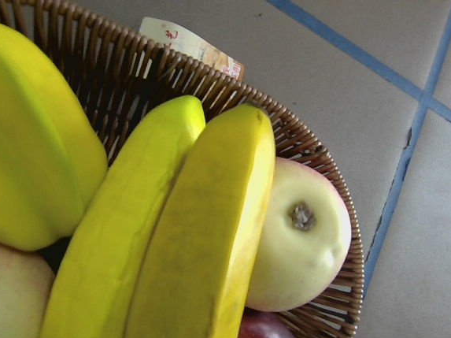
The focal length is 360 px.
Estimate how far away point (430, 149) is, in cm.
29.8
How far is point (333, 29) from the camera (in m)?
0.27
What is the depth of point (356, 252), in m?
0.22
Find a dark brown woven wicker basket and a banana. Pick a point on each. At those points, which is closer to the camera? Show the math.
Dark brown woven wicker basket: at (120, 74), depth ≈ 18.5 cm
Banana: at (189, 299), depth ≈ 11.0 cm
Comparison: 11.0 < 18.5
Closer to the camera: banana
